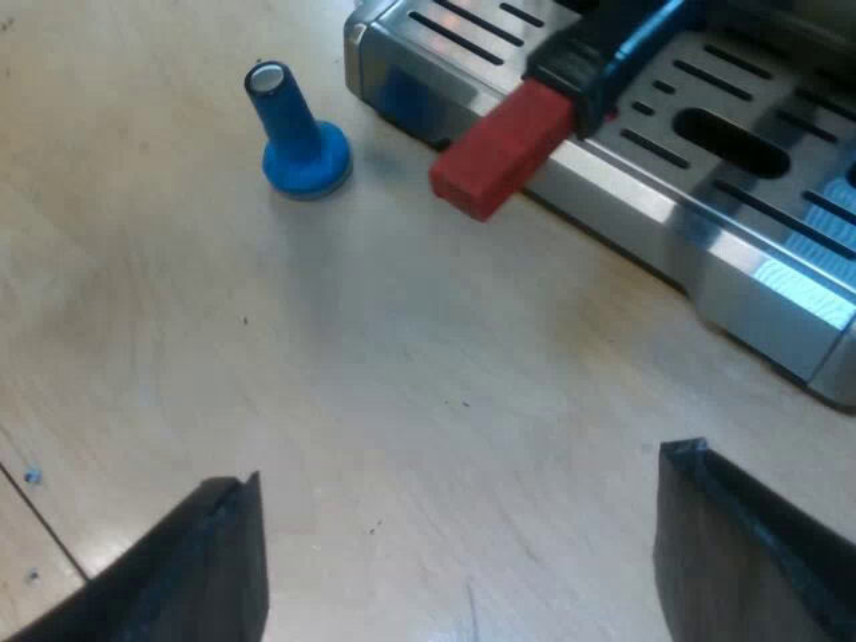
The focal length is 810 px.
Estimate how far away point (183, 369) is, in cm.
42.7
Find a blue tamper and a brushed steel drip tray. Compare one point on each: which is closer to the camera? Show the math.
Blue tamper: at (308, 153), depth ≈ 44.9 cm
Brushed steel drip tray: at (720, 174), depth ≈ 35.9 cm
Comparison: 35.9 < 44.9
Answer: brushed steel drip tray
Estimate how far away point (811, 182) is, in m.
0.349
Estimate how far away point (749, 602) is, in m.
0.089
